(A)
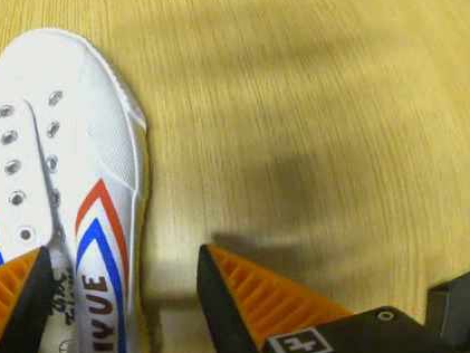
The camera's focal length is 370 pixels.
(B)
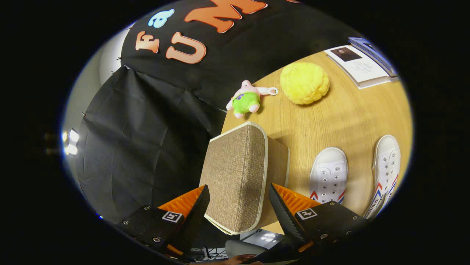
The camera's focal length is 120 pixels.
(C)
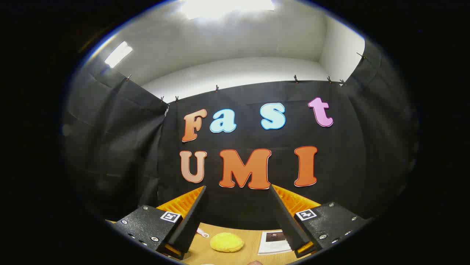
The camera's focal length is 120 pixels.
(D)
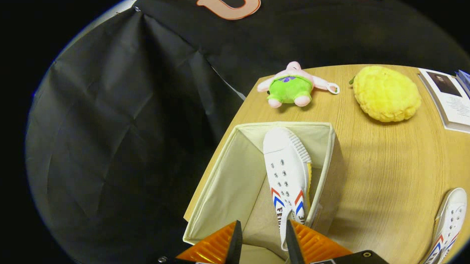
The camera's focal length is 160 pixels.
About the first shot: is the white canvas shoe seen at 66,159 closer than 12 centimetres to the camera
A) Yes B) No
B
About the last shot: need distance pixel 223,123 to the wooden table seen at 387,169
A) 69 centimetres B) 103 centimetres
B
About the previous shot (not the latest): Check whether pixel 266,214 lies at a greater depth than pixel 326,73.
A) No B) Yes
A
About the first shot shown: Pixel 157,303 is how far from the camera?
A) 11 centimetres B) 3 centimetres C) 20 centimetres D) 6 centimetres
C
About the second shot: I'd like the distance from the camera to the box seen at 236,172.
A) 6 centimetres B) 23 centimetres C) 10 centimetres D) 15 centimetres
B
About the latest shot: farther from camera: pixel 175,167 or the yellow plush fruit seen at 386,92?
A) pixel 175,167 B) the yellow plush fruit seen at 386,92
A
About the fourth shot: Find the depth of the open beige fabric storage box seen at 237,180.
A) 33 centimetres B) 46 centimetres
A
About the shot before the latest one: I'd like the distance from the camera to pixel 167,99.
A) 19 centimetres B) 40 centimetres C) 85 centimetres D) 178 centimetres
D
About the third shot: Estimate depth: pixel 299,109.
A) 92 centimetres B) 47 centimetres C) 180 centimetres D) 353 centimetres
A
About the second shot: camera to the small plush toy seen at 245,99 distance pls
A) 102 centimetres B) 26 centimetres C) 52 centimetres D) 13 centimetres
C
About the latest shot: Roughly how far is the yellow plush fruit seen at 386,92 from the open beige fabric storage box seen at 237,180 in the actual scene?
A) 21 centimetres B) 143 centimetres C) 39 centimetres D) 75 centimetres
C
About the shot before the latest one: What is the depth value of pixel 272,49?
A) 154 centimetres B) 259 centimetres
A
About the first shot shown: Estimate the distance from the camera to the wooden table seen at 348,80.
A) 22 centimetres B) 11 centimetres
A
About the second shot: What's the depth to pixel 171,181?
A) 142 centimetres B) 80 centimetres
B
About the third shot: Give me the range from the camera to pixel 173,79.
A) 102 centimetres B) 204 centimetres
B
